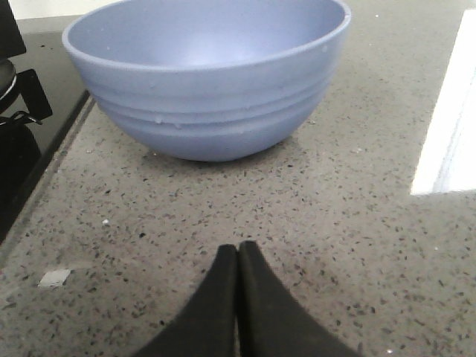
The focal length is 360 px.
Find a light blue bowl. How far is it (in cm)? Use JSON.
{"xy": [209, 74], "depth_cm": 14.3}
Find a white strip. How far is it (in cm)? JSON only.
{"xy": [450, 120], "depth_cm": 24.7}
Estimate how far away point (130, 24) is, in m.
0.25
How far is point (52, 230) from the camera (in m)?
0.18
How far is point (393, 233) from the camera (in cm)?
16.9
